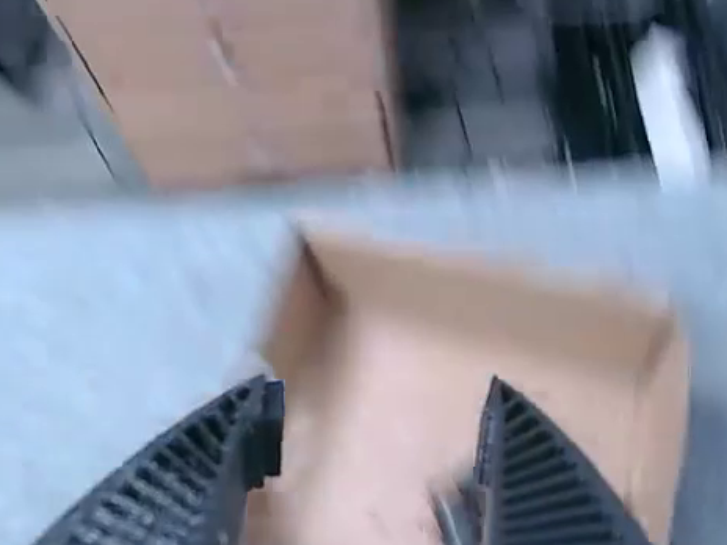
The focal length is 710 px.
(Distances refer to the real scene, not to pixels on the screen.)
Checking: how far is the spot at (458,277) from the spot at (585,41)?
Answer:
I get 1006 millimetres.
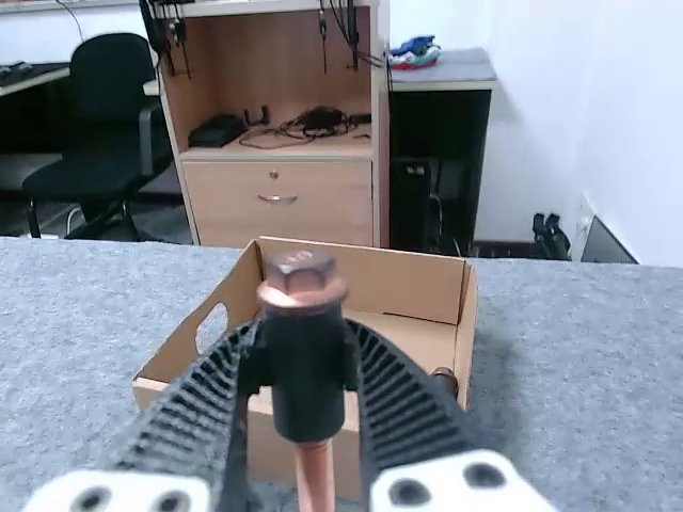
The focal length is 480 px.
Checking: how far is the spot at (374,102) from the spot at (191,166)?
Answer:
I get 441 millimetres.
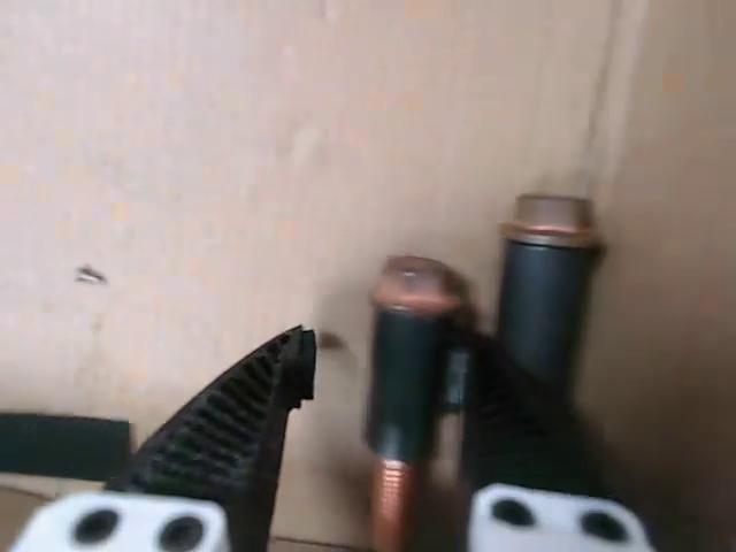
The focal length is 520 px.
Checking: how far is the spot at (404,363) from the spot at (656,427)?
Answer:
I get 67 millimetres.
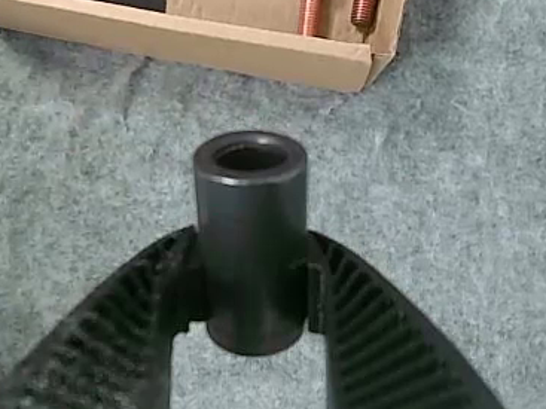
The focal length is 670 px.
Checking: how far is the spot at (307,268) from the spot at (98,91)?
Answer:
I get 219 millimetres.
